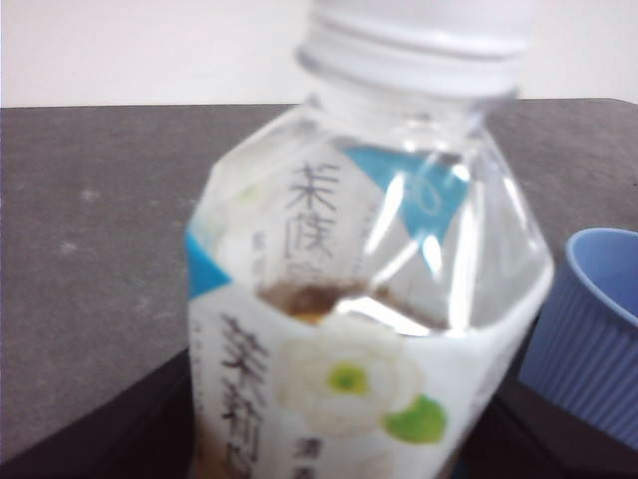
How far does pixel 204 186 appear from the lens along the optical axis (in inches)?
16.75

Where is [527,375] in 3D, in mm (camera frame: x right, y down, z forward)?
(96, 65, 218)

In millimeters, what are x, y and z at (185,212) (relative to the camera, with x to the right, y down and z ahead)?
(-120, -24, 386)

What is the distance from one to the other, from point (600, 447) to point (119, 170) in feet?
1.45

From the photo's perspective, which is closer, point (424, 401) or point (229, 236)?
point (424, 401)

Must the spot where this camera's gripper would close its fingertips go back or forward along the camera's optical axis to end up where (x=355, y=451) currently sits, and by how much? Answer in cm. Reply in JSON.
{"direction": "back", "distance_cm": 5.5}

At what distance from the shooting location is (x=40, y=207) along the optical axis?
36.3cm

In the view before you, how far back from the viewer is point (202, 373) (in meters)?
0.08

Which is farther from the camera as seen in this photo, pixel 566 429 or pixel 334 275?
pixel 334 275

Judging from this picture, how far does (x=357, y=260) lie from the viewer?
0.963ft

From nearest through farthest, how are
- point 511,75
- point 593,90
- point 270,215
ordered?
point 270,215 < point 511,75 < point 593,90

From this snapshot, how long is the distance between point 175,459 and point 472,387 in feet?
0.21

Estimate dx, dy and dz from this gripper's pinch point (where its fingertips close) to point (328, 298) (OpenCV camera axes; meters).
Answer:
(0.000, 0.000, 0.109)

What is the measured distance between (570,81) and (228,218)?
31.92 inches

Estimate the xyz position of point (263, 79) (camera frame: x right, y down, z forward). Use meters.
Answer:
(-0.082, -0.208, 0.588)

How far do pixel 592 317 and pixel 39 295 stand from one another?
0.30 m

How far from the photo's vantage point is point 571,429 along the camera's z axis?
0.247 feet

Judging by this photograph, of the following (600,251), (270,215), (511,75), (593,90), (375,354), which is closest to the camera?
(375,354)

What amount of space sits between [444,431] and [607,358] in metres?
0.13

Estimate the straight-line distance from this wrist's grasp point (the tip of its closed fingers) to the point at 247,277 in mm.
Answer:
101

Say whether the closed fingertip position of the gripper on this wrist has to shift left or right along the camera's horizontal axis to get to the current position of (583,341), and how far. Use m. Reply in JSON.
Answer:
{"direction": "right", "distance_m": 0.099}

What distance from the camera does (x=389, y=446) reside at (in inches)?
2.68

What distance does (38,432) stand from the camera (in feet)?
0.70

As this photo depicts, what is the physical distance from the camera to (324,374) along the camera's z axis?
0.06 metres

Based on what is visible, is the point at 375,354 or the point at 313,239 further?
the point at 313,239

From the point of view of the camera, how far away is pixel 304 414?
0.217 ft

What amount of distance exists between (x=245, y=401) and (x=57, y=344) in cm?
23.5
